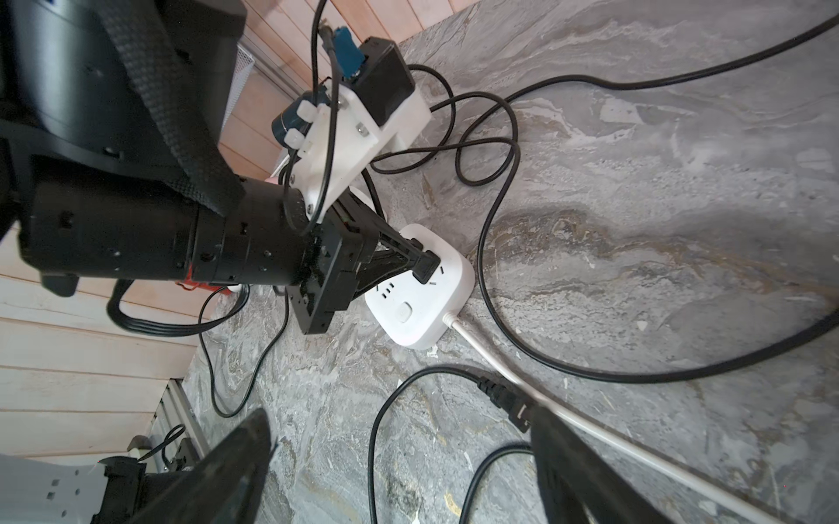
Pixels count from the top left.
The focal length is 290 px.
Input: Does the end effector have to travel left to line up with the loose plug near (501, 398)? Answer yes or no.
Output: No
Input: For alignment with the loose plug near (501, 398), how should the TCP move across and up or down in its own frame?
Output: 6.8 cm right and 8.7 cm down
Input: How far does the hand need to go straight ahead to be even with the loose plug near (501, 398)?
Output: 8.1 cm
